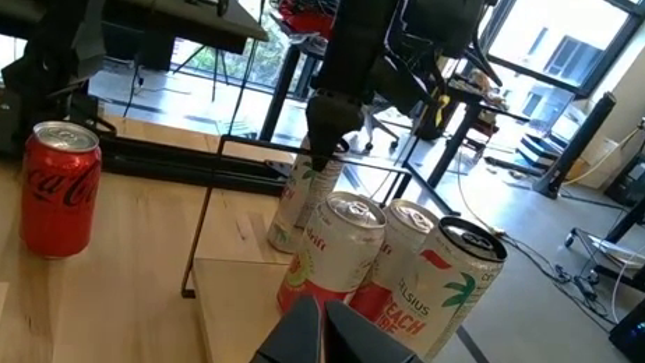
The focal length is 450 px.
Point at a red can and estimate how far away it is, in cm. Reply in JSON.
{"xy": [63, 155], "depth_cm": 38.9}
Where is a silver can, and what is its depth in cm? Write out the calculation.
Pixel: (444, 284)
Edges: (413, 265), (472, 307)
Size in pixels = sqrt((472 - 413)^2 + (307 - 265)^2) = 72 px
Real size: about 5.2 cm
Depth = focal length * real size / size in pixels = 450 * 5.2 / 72 = 32.5 cm
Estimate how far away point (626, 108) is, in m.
4.44
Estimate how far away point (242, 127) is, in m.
2.91
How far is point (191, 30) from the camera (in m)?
0.93
